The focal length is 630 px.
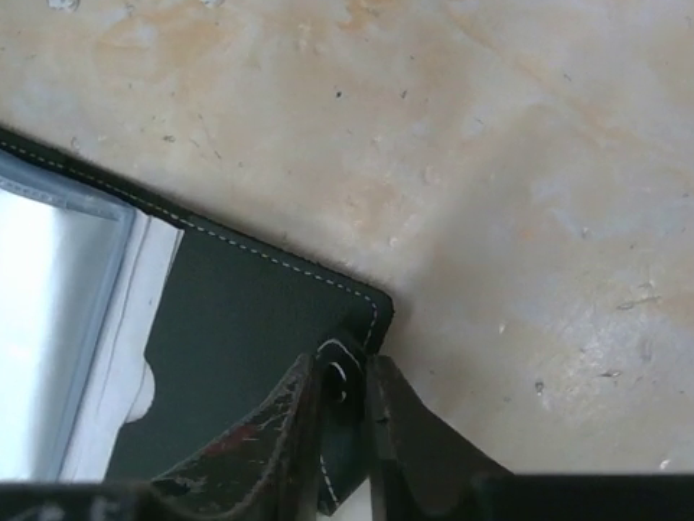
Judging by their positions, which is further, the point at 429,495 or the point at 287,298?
the point at 287,298

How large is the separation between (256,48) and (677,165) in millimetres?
108

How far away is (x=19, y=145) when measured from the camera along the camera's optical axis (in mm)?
178

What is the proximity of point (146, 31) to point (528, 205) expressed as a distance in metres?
0.110

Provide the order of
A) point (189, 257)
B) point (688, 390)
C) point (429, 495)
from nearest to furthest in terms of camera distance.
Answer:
point (429, 495)
point (688, 390)
point (189, 257)

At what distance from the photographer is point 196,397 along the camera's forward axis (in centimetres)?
17.6

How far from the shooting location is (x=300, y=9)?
15.9 centimetres

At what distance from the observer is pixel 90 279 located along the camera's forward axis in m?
0.173

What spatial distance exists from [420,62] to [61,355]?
0.127 m

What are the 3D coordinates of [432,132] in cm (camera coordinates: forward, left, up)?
(15.6, -2.1, 3.2)

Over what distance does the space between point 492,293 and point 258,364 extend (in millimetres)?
65

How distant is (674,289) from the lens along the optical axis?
5.82 inches

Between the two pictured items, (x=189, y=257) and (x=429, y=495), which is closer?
(x=429, y=495)

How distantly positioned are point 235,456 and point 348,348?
7.7 centimetres

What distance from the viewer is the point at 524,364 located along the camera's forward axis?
0.517ft

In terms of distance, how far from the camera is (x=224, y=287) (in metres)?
0.169

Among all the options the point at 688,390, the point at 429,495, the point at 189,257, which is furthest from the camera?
the point at 189,257

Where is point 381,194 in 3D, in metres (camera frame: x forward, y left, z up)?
(0.160, -0.009, 0.017)

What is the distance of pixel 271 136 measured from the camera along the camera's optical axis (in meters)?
0.165

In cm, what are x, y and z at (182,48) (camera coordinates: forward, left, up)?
(16.7, 4.3, 5.6)

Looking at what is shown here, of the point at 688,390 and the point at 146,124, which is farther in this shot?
the point at 146,124

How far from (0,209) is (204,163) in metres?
0.054

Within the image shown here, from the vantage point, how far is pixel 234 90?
6.52 inches
